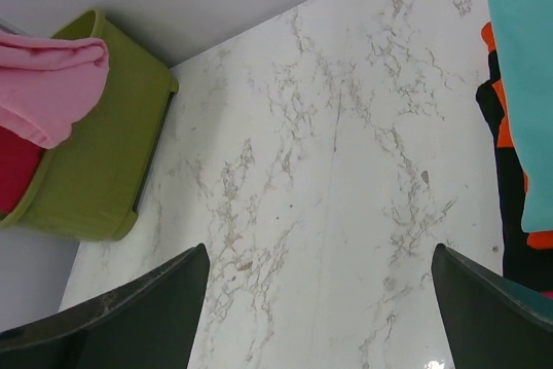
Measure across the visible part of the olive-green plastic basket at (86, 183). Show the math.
Actual span ≈ 33.5 cm
Edge pixels: (61, 235), (124, 35)
Span in the image = √((124 − 61)² + (235 − 35)²) = 210 px
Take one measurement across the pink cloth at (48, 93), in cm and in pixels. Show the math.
Actual span ≈ 13.9 cm
Edge pixels: (44, 147), (53, 39)
Span in the image = √((53 − 44)² + (147 − 39)²) = 108 px
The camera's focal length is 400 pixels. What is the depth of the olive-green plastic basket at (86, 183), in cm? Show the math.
Distance = focal length × actual span / span in the image = 400 × 33.5 / 210 = 63.8 cm
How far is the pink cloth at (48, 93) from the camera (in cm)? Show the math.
Distance = focal length × actual span / span in the image = 400 × 13.9 / 108 = 51.5 cm
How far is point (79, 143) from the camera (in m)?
0.585
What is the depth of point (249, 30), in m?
0.667
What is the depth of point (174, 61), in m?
0.785
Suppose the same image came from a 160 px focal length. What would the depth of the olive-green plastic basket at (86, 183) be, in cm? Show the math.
Distance = focal length × actual span / span in the image = 160 × 33.5 / 210 = 25.5 cm
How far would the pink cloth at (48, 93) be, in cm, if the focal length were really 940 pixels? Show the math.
Distance = focal length × actual span / span in the image = 940 × 13.9 / 108 = 121.0 cm
